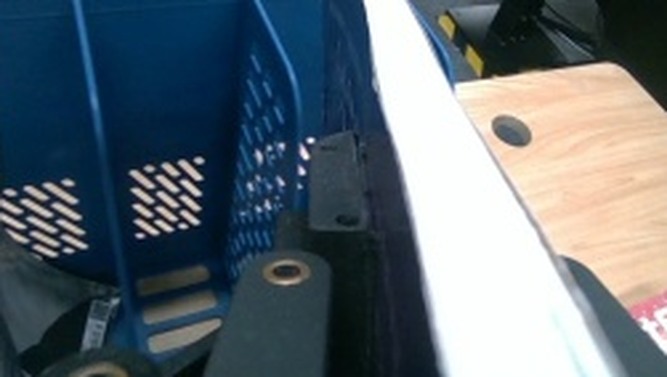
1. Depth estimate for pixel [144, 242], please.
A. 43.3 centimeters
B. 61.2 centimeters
A
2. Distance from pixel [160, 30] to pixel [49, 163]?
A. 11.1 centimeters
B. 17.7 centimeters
A
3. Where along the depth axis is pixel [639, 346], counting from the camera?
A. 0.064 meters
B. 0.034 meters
A
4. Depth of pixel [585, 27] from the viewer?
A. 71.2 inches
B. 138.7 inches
A
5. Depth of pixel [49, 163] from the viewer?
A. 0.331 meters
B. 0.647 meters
A
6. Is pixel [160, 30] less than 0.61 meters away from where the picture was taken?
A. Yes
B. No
A
